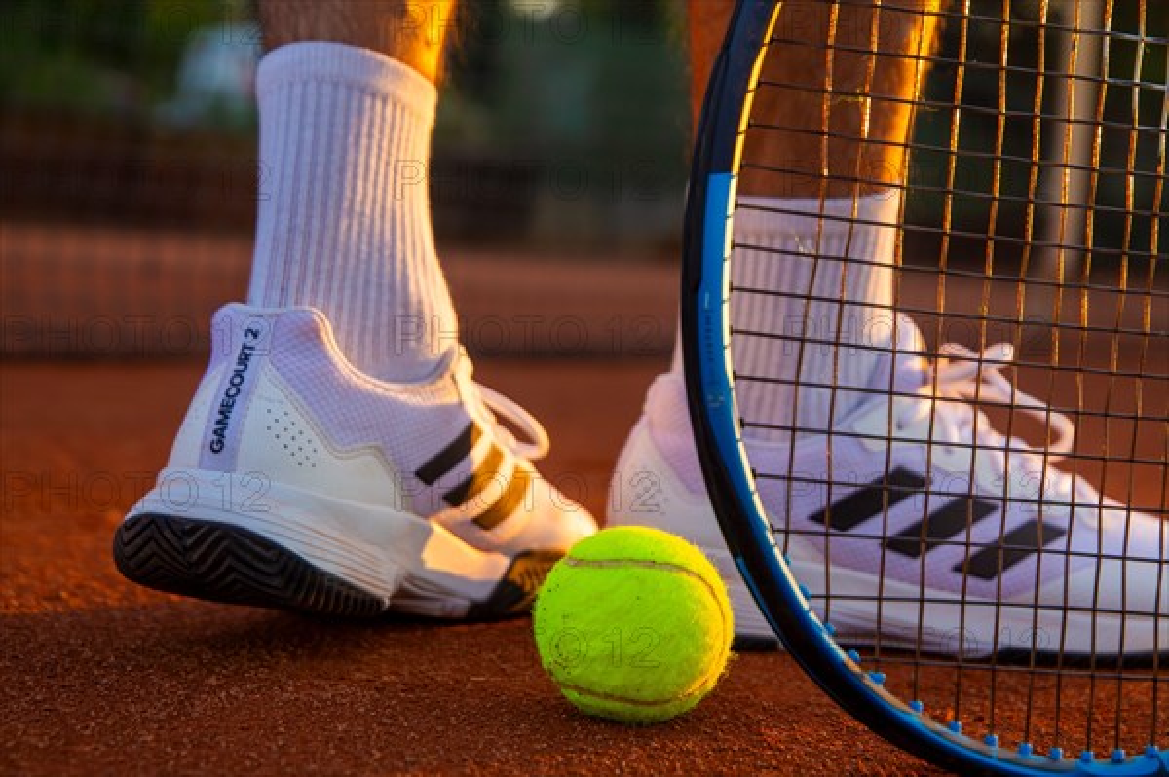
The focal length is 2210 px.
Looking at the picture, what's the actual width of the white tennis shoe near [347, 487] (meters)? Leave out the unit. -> 0.11
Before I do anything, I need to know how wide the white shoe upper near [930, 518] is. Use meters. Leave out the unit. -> 0.12
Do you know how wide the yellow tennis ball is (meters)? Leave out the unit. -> 0.07
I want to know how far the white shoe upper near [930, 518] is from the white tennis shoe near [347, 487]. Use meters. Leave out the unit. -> 0.23
